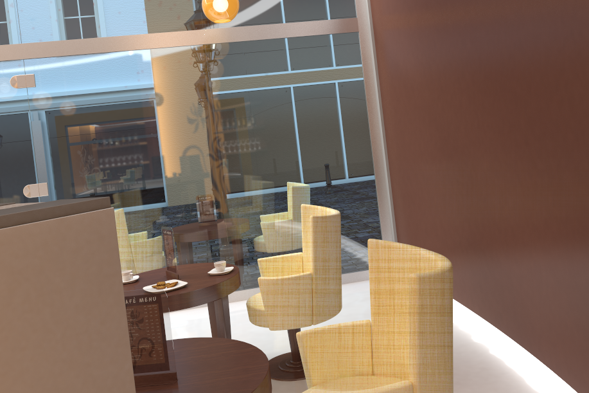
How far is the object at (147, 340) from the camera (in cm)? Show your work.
Opposite edges: (142, 290), (154, 385)
Actual size ≈ 34.1 cm
Size in pixels = √((154 - 142)² + (385 - 290)²) = 96 px
Focal length ≈ 570 px
Distance = focal length × actual size / size in pixels = 570 × 34.1 / 96 = 202.5 cm
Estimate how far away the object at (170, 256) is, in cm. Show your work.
Opposite edges: (166, 226), (172, 279)
Actual size ≈ 34.6 cm
Size in pixels = √((172 - 166)² + (279 - 226)²) = 53 px
Distance = focal length × actual size / size in pixels = 570 × 34.6 / 53 = 372.1 cm
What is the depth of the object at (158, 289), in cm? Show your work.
Opposite edges: (144, 290), (186, 281)
Actual size ≈ 25.8 cm
Size in pixels = √((186 - 144)² + (290 - 281)²) = 43 px
Distance = focal length × actual size / size in pixels = 570 × 25.8 / 43 = 342.0 cm
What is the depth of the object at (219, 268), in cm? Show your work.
Opposite edges: (209, 271), (232, 269)
Actual size ≈ 15.5 cm
Size in pixels = √((232 - 209)² + (271 - 269)²) = 23 px
Distance = focal length × actual size / size in pixels = 570 × 15.5 / 23 = 384.1 cm
